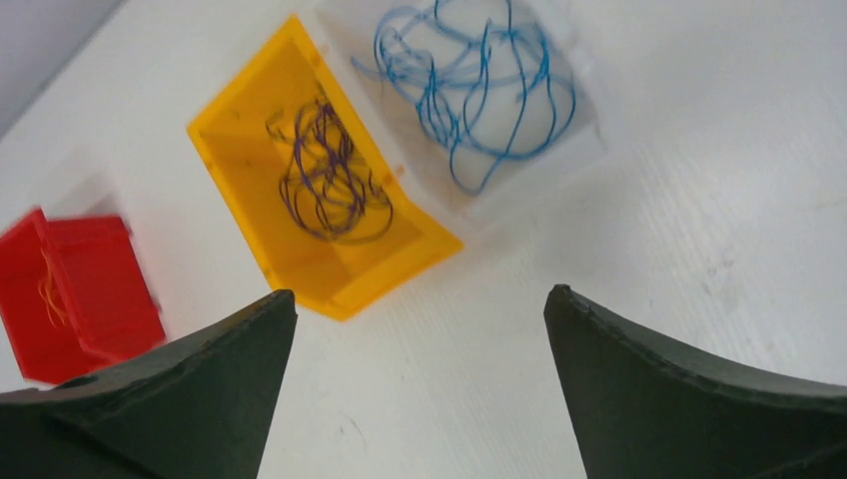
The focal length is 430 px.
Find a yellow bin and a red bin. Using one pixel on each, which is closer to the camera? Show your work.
Yellow bin: pixel (340, 274), depth ≈ 35.0 cm
Red bin: pixel (78, 306), depth ≈ 39.4 cm
Compare the depths: 35.0 < 39.4
Closer: yellow bin
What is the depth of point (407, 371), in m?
0.36
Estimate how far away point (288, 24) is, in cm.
27.2
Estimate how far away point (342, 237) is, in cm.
35.7
